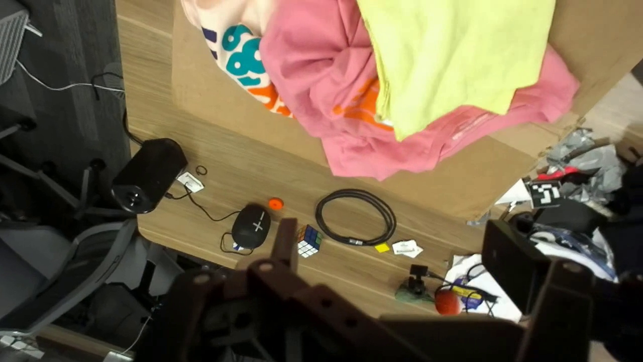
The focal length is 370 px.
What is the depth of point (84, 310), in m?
2.704
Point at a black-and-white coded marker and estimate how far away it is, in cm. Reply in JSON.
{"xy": [545, 194], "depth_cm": 78.7}
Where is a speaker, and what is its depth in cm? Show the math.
Location: (249, 228)
Endpoints: (241, 247), (262, 205)
Size in the image = √((262 - 241)² + (247 - 205)²) = 47 px
Actual size ≈ 12.4 cm
Depth = focal length · actual size / size in the image = 370 · 12.4 / 47 = 97.6 cm
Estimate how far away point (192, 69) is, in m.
0.455
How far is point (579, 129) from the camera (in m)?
0.685
